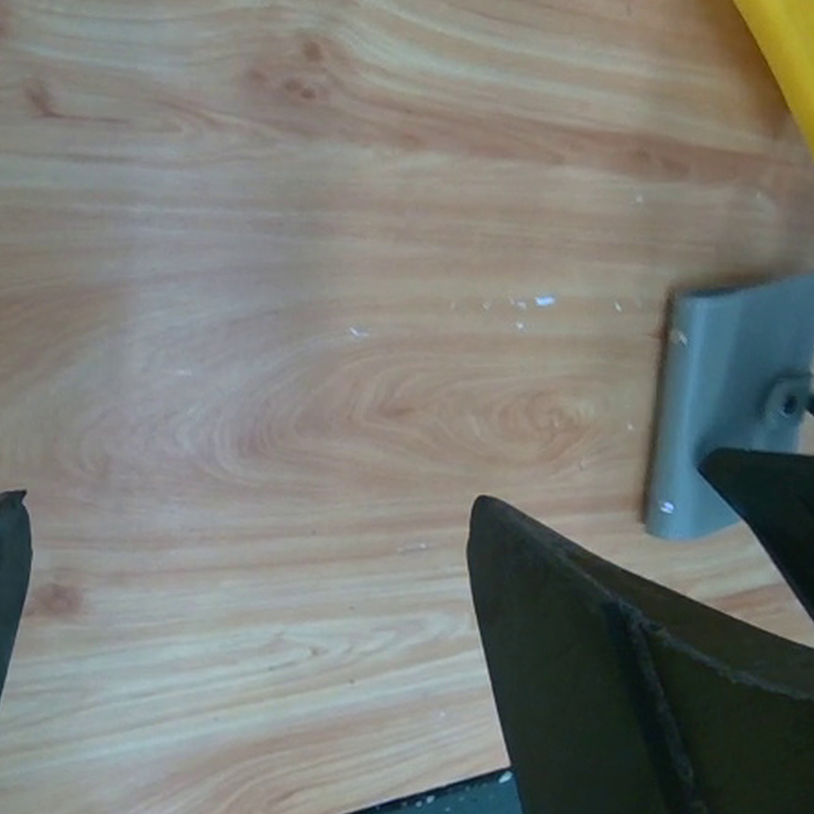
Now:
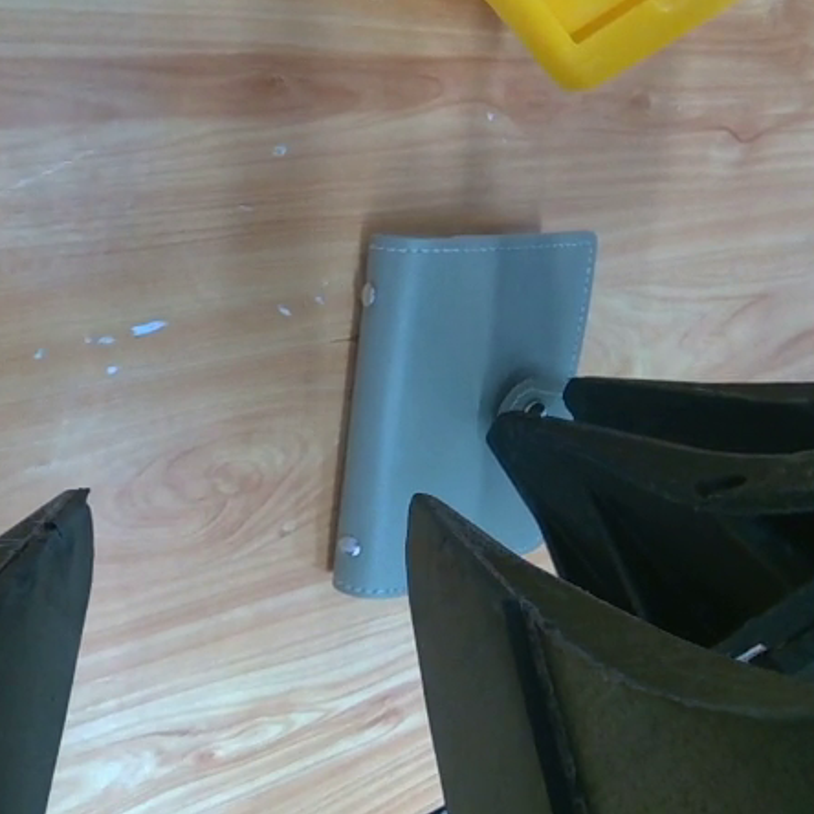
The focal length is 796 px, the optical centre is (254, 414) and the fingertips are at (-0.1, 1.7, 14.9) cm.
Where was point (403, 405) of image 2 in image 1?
[695, 402]
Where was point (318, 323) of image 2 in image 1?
[635, 319]
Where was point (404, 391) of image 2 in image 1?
[696, 392]
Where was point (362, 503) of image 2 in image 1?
[667, 466]
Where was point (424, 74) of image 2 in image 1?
[727, 162]
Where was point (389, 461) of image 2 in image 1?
[685, 442]
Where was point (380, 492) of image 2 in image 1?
[679, 461]
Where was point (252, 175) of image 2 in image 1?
[619, 211]
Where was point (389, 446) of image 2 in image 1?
[685, 432]
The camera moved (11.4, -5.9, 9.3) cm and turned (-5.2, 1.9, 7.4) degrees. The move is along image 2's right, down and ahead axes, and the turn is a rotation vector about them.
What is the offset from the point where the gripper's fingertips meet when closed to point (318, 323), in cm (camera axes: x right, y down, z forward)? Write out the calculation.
In image 1: (635, 319)
Lens distortion: small
Corrected for the turn = (635, 319) rotated by (5.2, -1.9, -7.4) degrees = (590, 200)
Parallax in x = 590 − 318 = 272 px
Pixels from centre = 590 − 254 = 336 px
Depth = (focal length × move right − pixels from centre × move ahead) ÷ parallax = (796 × 11.4 − 336 × 9.3) ÷ 272 = (9074.4 − 3124.8) ÷ 272 = 5949.6 ÷ 272 = 21.9 cm
Right of the camera = (x − centre x) × depth ÷ focal length = (318 − 254) × 21.9 ÷ 796 = 1.8 cm
Down from the camera = (y − centre y) × depth ÷ focal length = (323 − 414) × 21.9 ÷ 796 = -2.5 cm
Offset = (right, down, depth) − fingertips = (1.8, -2.5, 21.9) − (-0.1, 1.7, 14.9) = (1.9, -4.2, 7.0) cm
Between the fingers? no
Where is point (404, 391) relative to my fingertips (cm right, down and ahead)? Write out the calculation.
In image 1: (696, 392)
Lens distortion: small
Corrected for the turn = (696, 392) rotated by (5.2, -1.9, -7.4) degrees = (655, 266)
Parallax in x = 655 − 404 = 251 px
Pixels from centre = 655 − 254 = 401 px
Depth = (focal length × move right − pixels from centre × move ahead) ÷ parallax = (796 × 11.4 − 401 × 9.3) ÷ 251 = (9074.4 − 3729.3) ÷ 251 = 5345.1 ÷ 251 = 21.3 cm
Right of the camera = (x − centre x) × depth ÷ focal length = (404 − 254) × 21.3 ÷ 796 = 4.0 cm
Down from the camera = (y − centre y) × depth ÷ focal length = (391 − 414) × 21.3 ÷ 796 = -0.6 cm
Offset = (right, down, depth) − fingertips = (4.0, -0.6, 21.3) − (-0.1, 1.7, 14.9) = (4.1, -2.3, 6.4) cm
Between the fingers? no
